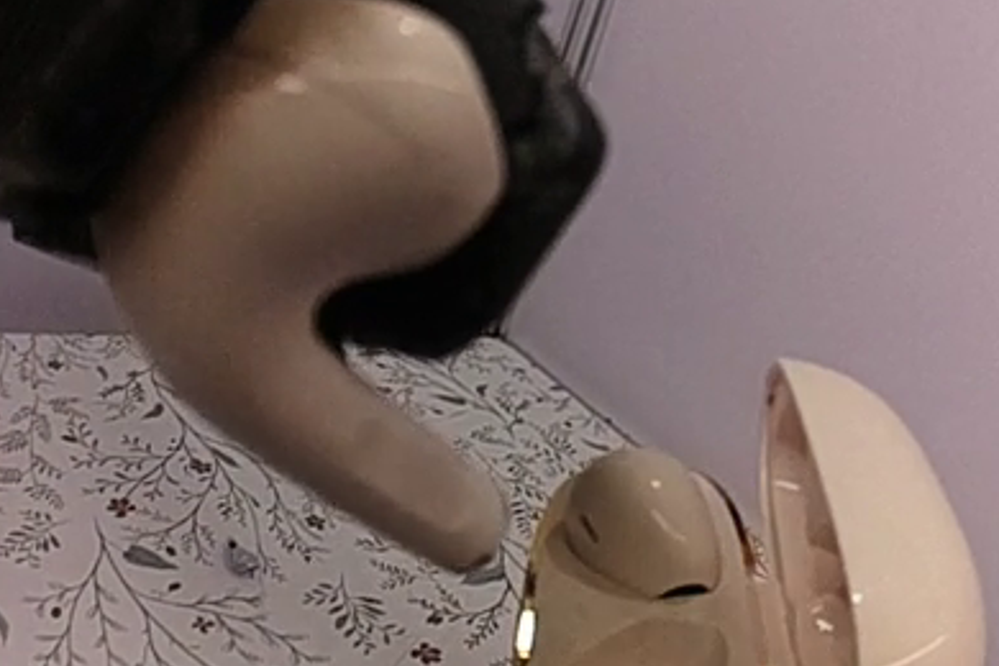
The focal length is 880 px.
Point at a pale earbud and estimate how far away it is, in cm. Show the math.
Location: (636, 511)
Edges: (564, 523), (713, 523)
Size in the image = 713 - 564 = 149 px
True size ≈ 1.5 cm
Depth = focal length · true size / size in the image = 880 · 1.5 / 149 = 8.9 cm
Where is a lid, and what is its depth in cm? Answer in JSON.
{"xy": [874, 631], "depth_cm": 6.0}
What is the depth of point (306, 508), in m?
0.532
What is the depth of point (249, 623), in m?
0.414
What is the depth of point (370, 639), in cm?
44.0
